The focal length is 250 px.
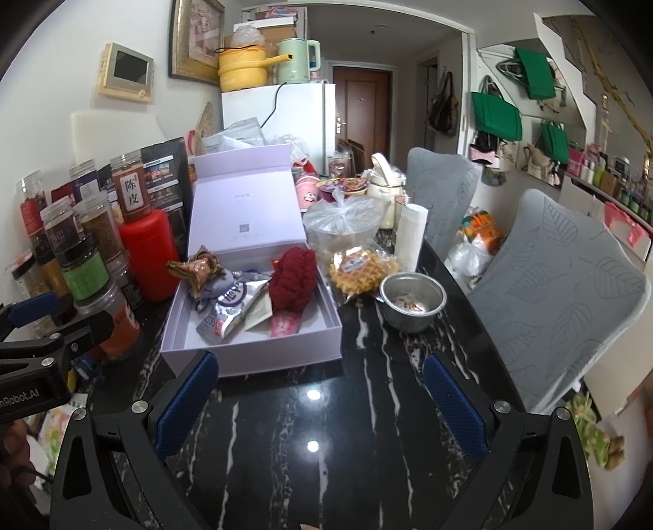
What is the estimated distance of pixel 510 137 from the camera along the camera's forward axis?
1247 millimetres

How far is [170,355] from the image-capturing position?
24.7cm

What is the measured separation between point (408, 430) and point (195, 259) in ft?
1.297

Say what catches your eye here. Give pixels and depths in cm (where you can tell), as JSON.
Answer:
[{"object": "steel bowl", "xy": [412, 302], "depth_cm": 37.6}, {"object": "wrapped waffle", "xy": [361, 267], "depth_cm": 40.1}, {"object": "grey chair", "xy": [559, 281]}, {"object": "plastic bag", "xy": [343, 222], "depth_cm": 43.2}]

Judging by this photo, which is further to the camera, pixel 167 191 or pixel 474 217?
pixel 474 217

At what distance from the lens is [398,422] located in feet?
0.774

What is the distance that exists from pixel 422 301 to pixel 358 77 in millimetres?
4020

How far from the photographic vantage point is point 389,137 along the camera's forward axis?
3379mm

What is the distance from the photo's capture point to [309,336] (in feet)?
0.912

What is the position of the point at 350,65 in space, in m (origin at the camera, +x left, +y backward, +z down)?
(-0.435, -2.702, -3.145)

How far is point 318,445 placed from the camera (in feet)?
0.716

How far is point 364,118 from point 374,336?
12.925 ft

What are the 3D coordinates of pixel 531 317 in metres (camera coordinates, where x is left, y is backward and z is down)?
(-0.471, -0.414, 0.088)

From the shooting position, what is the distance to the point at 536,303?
41.1 centimetres

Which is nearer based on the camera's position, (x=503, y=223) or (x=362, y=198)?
(x=362, y=198)

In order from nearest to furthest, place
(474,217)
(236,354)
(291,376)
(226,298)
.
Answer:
(236,354), (291,376), (226,298), (474,217)

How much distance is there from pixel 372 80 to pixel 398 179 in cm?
369.4

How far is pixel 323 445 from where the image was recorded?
21.8 centimetres
